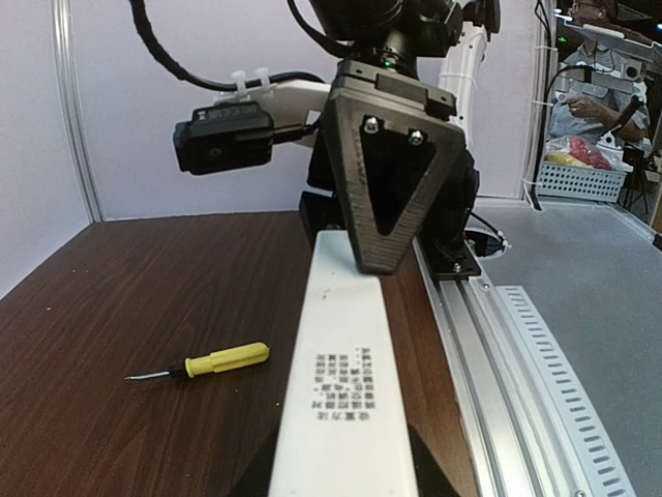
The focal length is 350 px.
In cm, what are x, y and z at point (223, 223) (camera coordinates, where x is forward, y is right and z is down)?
(62.8, -21.8, -6.7)

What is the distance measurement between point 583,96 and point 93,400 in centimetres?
94.8

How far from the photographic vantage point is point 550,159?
64.6 centimetres

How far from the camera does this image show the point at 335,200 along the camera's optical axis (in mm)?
218

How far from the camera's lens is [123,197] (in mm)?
716

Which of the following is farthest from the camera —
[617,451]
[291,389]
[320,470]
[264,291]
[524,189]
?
[524,189]

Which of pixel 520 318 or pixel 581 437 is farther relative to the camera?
pixel 520 318

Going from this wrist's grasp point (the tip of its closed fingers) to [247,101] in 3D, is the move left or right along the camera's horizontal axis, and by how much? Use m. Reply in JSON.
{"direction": "left", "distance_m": 0.051}

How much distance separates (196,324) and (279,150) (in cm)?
41.1

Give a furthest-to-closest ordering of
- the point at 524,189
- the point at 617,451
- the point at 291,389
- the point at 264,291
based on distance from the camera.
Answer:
the point at 524,189 → the point at 264,291 → the point at 617,451 → the point at 291,389

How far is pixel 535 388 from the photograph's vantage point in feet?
0.880

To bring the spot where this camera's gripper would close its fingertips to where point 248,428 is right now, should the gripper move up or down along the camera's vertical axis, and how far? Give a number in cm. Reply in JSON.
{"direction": "down", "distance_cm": 8.5}

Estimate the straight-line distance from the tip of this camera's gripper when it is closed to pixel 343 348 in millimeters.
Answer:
28

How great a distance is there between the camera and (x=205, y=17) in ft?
1.742

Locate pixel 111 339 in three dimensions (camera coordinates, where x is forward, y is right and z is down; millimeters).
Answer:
(345, -271, 95)

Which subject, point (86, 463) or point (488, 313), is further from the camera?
point (488, 313)

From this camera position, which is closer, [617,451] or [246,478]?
[246,478]

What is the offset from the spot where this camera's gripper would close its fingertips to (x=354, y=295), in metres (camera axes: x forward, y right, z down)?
(0.030, 0.004, -0.040)

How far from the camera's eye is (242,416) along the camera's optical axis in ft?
0.869

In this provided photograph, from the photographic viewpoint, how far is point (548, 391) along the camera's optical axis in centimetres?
26.2

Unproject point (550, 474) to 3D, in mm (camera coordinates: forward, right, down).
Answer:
(194, 159, 162)

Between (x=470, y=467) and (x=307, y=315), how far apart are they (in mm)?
201

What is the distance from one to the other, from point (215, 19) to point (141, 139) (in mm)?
304

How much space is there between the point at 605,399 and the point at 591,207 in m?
0.580

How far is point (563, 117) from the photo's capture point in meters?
0.590

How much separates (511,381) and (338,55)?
30.7 centimetres

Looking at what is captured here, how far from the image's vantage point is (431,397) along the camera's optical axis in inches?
10.93
